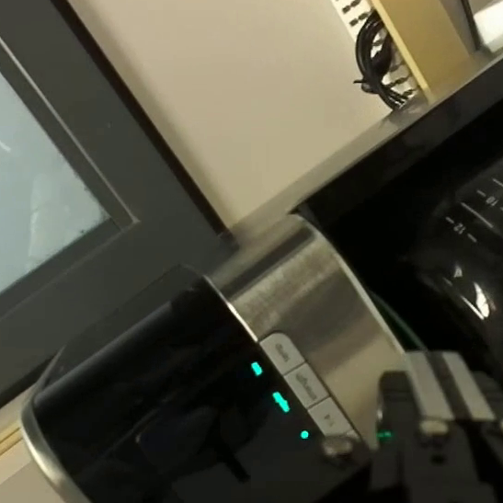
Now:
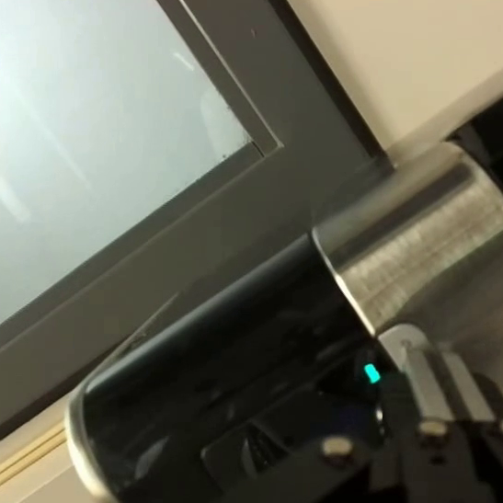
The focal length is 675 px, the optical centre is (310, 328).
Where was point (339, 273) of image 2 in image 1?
[230, 301]
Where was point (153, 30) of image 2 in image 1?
[11, 120]
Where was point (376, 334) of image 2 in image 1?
[258, 341]
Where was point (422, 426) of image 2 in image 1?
on the gripper
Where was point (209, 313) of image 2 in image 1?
[132, 337]
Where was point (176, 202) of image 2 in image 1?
[38, 273]
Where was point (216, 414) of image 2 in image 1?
[143, 409]
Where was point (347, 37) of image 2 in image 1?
[190, 131]
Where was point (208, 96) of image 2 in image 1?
[65, 178]
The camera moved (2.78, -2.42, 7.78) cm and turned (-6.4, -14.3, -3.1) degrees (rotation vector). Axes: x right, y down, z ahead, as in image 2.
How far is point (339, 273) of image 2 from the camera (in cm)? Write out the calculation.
Match in image 1: (230, 301)
Lens distortion: small
With the camera's turn undone = (230, 301) rotated by (6.4, 14.3, 3.1) degrees = (403, 225)
Shift in x = 403 − 339 = 64 px
Pixels from centre = 403 − 310 = 93 px
Depth = (focal length × move right − pixels from centre × move ahead) ÷ shift = (675 × 2.78 − 93 × 7.78) ÷ 64 = (1876.5 − 723.54) ÷ 64 = 1152.96 ÷ 64 = 18.0 cm
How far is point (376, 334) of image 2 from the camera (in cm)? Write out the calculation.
Match in image 1: (258, 341)
Lens distortion: small
With the camera's turn undone = (258, 341) rotated by (6.4, 14.3, 3.1) degrees = (429, 267)
Shift in y = 267 − 334 = -67 px
Pixels from centre = 267 − 328 = -61 px
Depth = (focal length × move down − pixels from centre × move ahead) ÷ shift = (675 × (-2.42) − (-61) × 7.78) ÷ (-67) = (-1633.5 − (-474.58)) ÷ (-67) = -1158.92 ÷ (-67) = 17.3 cm
